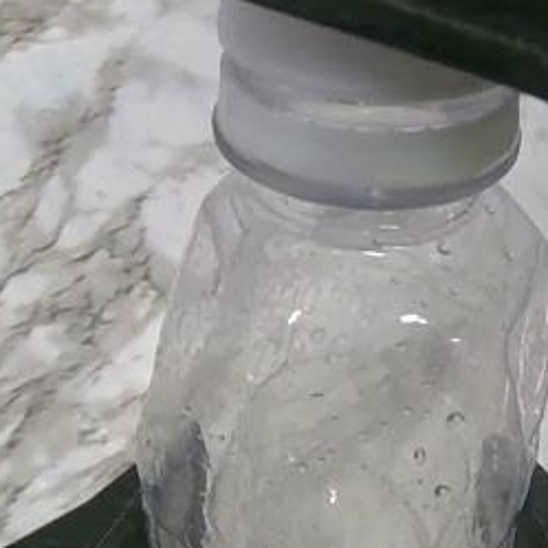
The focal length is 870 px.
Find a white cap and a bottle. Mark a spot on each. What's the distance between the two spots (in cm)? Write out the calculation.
White cap: pixel (335, 119), depth ≈ 7.9 cm
Bottle: pixel (348, 390), depth ≈ 9.0 cm
Difference in the image plane ≈ 2.5 cm
Depth difference = 9.0 - 7.9 = 1.1 cm
Total distance = √(difference in the image plane² + depth difference²) = √(2.5² + 1.1²) = 2.7 cm
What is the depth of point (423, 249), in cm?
9.0
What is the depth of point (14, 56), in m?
0.409
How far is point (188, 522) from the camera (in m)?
0.099
